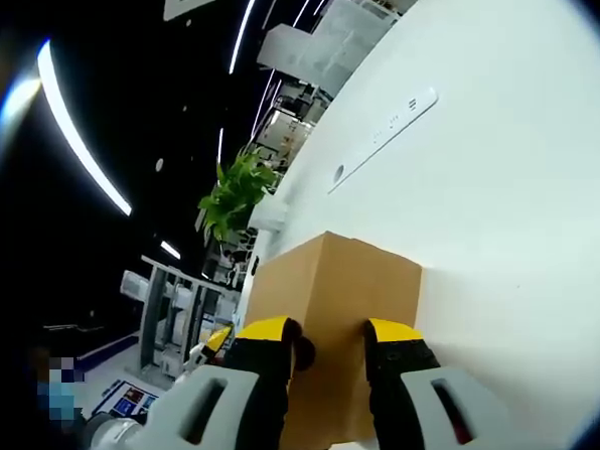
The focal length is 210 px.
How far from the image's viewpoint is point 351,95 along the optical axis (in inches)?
22.36

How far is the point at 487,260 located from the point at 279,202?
0.750m

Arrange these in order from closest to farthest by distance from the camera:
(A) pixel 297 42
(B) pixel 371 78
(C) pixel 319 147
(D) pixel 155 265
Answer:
(B) pixel 371 78, (C) pixel 319 147, (D) pixel 155 265, (A) pixel 297 42

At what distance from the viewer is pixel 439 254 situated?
0.145m

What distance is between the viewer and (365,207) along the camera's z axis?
288mm

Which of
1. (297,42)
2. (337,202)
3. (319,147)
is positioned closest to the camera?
(337,202)

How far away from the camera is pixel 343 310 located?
11.3 centimetres

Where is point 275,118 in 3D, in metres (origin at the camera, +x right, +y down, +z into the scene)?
(-0.739, -2.966, 5.363)

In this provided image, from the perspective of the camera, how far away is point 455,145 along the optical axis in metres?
0.153

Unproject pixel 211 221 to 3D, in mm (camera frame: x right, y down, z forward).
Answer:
(-322, -11, 726)

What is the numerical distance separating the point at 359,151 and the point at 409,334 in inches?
13.92

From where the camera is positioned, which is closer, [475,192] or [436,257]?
[475,192]

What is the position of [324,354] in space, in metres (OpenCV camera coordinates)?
(0.012, 0.073, 0.103)

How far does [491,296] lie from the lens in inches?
3.45

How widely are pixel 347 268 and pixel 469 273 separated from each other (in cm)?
9.2

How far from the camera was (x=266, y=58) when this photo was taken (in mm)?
4147

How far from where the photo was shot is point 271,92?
489.5 cm

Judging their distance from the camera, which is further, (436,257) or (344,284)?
(436,257)

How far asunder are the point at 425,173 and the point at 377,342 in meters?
0.180

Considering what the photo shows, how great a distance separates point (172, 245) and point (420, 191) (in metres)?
4.698

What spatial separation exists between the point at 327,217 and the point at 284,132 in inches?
224.95

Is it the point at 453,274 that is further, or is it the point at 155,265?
the point at 155,265

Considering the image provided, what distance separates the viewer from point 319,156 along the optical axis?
66.9 centimetres
